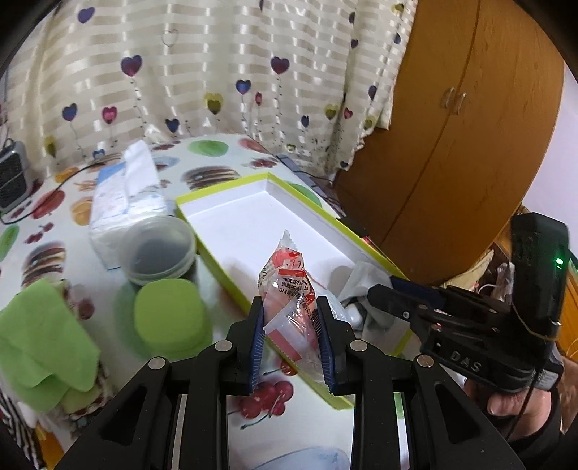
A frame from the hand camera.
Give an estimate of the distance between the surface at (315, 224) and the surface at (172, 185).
Around 23.3 cm, point to point.
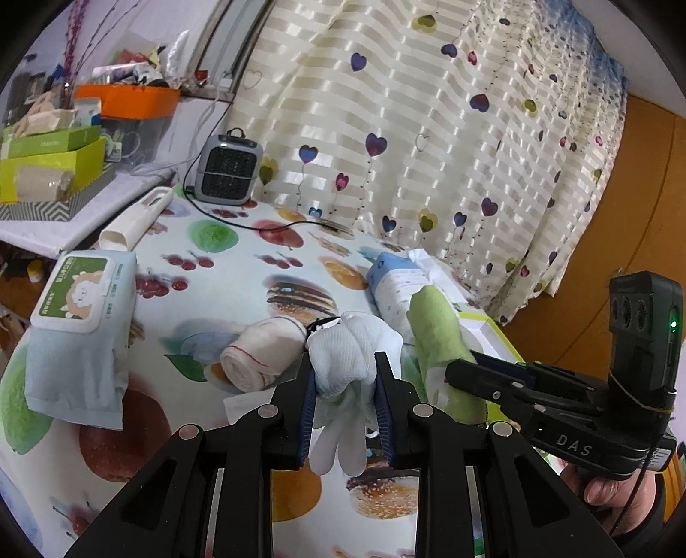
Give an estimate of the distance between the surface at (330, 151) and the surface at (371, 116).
Around 14.7 cm, point to point.
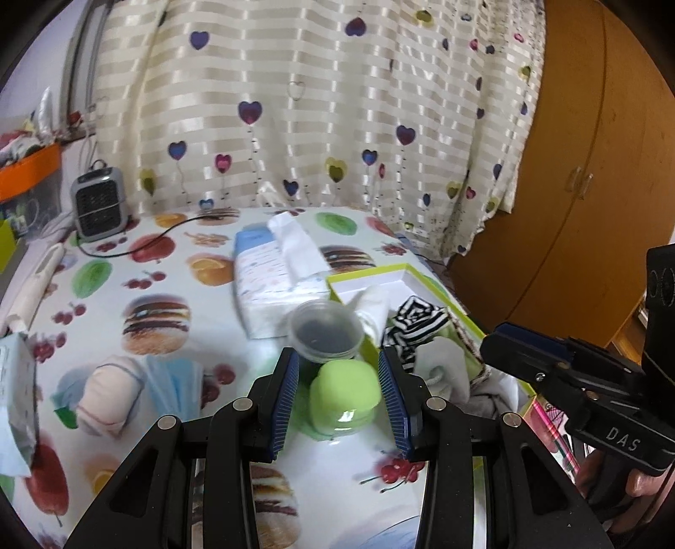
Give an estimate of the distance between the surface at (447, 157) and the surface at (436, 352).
Around 79.8 cm, point to point.
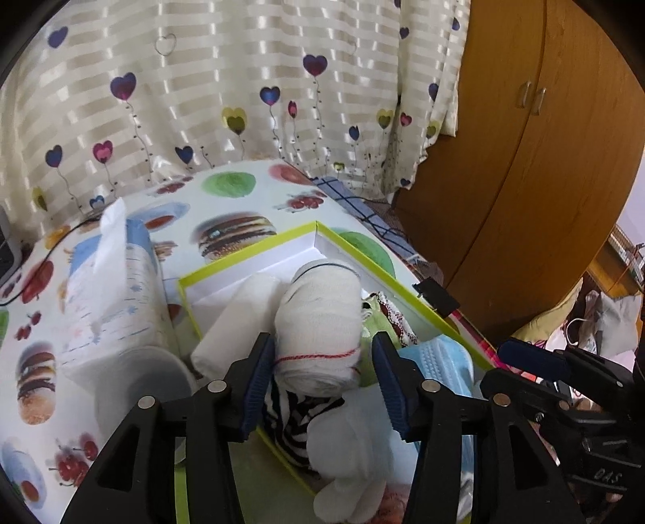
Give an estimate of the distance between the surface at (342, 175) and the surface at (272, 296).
Around 68.8 cm, point to point.
